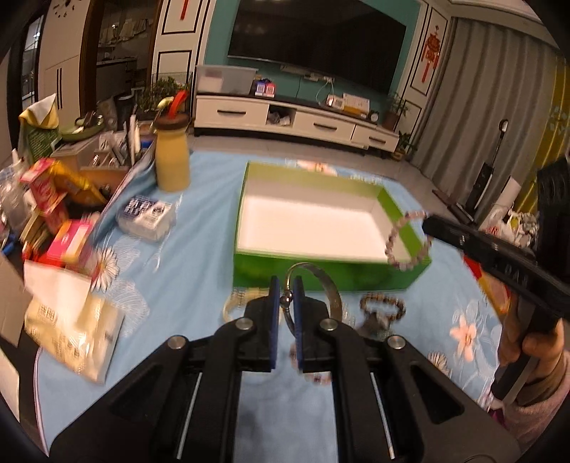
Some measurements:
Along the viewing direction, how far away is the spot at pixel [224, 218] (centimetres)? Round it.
It's about 35 centimetres away.

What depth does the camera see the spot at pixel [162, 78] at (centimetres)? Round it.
Close to 142 centimetres.

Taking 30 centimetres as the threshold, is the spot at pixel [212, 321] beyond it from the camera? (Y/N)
N

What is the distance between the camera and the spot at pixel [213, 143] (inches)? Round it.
65 inches from the camera.

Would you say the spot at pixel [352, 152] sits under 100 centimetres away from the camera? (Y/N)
N

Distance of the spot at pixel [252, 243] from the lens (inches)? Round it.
I'd say 13 inches.

